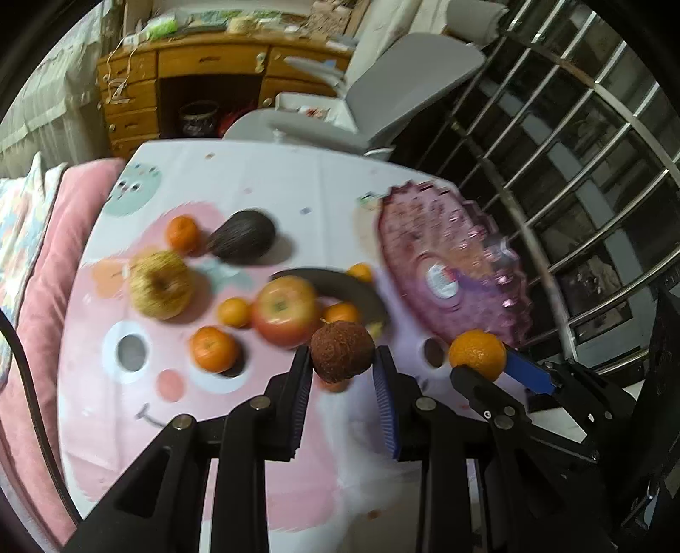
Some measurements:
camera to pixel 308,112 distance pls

752 millimeters

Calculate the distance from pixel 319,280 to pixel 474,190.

573 millimeters

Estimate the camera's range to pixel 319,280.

276 millimeters

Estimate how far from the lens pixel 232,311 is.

239 millimeters

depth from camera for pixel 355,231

363 millimeters

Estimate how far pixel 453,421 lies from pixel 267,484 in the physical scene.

220 millimeters

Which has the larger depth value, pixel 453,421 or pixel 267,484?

pixel 267,484

